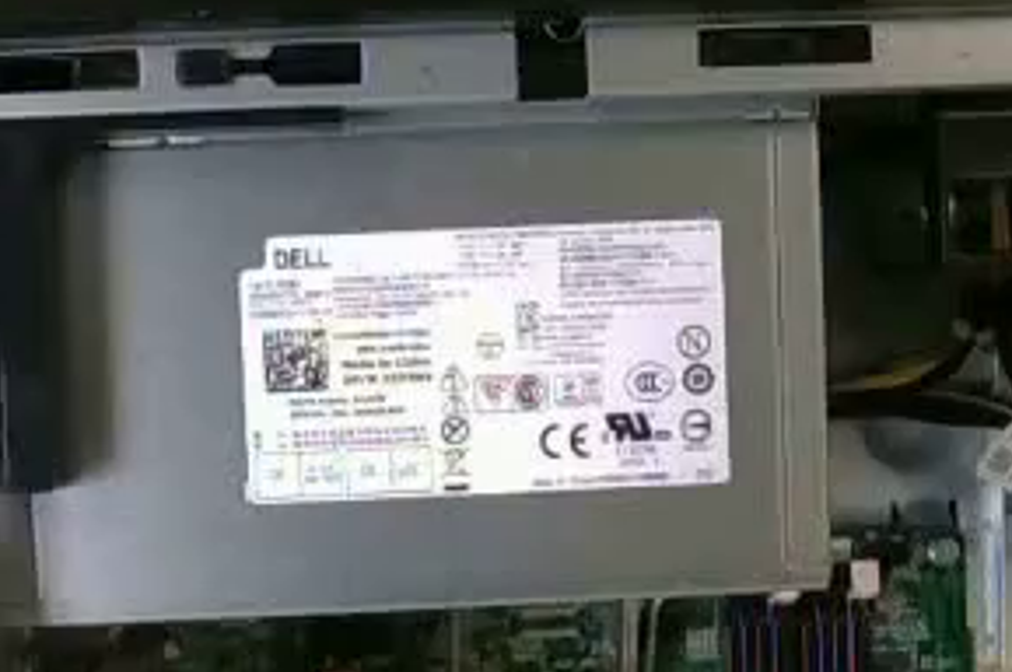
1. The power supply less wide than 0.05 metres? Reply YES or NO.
NO.
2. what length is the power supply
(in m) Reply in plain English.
close to 0.122 metres
